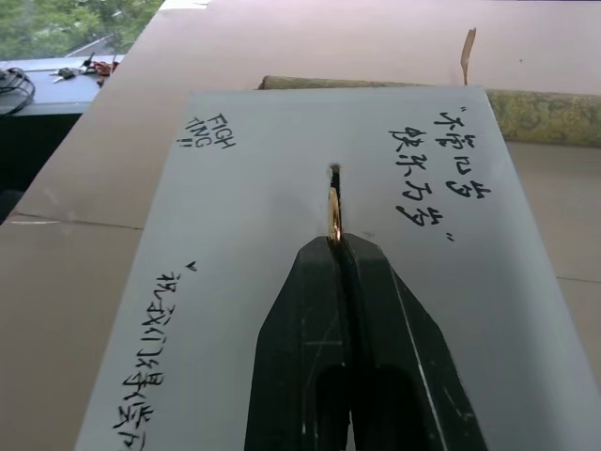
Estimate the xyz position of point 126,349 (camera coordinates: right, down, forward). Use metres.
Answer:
(-0.047, 0.033, 0.102)

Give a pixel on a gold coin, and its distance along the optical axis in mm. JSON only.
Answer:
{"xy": [333, 212], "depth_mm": 98}

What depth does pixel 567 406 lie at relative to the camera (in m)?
0.080

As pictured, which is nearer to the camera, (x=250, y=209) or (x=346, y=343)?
(x=346, y=343)

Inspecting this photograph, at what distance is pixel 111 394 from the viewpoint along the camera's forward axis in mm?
95

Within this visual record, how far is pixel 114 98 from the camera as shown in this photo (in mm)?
375

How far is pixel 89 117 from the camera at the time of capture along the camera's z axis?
360 millimetres

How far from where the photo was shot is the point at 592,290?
0.691 feet

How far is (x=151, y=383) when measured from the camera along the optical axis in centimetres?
9.6

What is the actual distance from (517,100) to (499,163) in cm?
22.9

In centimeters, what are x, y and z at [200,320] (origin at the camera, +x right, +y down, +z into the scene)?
(-2.7, 2.6, 10.3)

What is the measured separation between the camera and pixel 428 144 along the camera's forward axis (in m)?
0.124

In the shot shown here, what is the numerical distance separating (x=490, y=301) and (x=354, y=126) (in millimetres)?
73

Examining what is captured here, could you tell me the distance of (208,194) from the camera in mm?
125

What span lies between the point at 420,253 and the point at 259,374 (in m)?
0.064

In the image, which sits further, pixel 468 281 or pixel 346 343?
pixel 468 281

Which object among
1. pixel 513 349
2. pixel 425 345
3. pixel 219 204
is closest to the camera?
pixel 425 345
